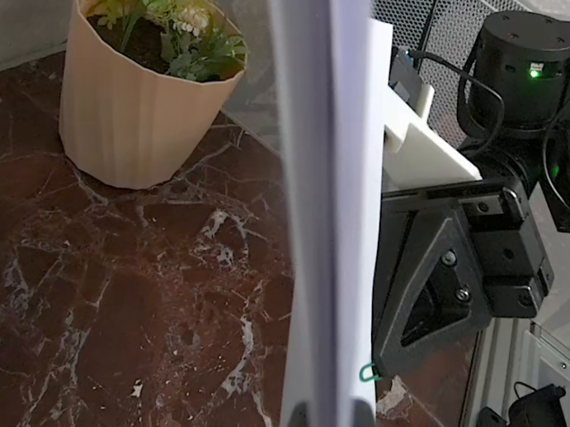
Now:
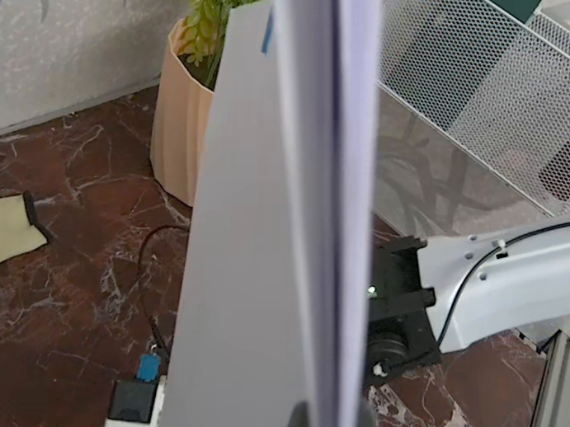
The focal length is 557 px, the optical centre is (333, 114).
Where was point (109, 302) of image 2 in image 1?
[14, 297]
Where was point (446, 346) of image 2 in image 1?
moved
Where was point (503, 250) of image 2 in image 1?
moved
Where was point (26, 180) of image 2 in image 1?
out of view
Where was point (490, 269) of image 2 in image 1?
moved
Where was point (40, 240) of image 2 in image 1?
out of view
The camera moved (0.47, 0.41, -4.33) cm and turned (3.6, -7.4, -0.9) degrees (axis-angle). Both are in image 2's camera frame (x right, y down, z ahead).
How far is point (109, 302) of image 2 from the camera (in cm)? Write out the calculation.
In image 1: (14, 297)
Lens distortion: small, but non-square pixels can throw off triangulation
Depth by eye ≈ 58.6 cm
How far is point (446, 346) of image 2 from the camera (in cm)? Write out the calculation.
In image 1: it moved, so can't triangulate
Depth by eye ≈ 39.2 cm
